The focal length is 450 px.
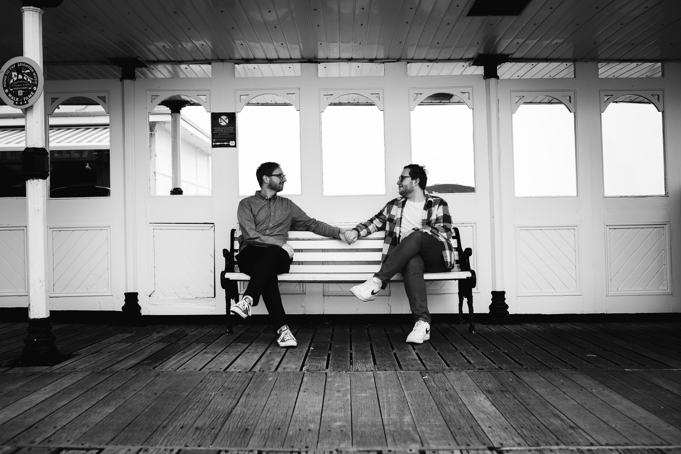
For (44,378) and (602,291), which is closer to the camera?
(44,378)

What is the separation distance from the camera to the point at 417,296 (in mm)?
3840

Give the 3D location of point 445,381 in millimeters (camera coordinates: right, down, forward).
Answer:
(622, 914, 2688)

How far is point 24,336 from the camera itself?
4.08 metres

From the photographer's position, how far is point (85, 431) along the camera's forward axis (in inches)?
79.0

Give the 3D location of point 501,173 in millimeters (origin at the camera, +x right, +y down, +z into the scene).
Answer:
(1703, -567, 4805)

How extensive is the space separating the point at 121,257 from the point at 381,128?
122 inches

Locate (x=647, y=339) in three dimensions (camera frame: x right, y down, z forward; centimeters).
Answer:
(260, 95, 384)

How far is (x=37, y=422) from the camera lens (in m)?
2.11

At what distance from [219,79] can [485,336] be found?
3708mm

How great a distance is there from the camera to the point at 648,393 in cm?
244

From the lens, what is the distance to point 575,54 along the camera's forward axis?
4699 mm

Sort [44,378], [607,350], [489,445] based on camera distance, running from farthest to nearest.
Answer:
[607,350], [44,378], [489,445]

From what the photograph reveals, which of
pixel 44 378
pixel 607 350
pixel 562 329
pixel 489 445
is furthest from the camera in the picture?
pixel 562 329

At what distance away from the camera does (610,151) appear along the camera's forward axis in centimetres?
491

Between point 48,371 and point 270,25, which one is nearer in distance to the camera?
point 48,371

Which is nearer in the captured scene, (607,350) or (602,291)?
(607,350)

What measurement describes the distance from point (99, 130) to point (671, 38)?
6017 millimetres

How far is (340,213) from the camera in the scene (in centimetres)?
482

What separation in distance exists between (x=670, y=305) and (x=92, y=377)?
17.7 feet

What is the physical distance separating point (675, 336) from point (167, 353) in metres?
4.27

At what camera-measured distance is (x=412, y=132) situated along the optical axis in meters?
4.87

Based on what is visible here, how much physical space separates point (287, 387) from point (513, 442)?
4.09ft
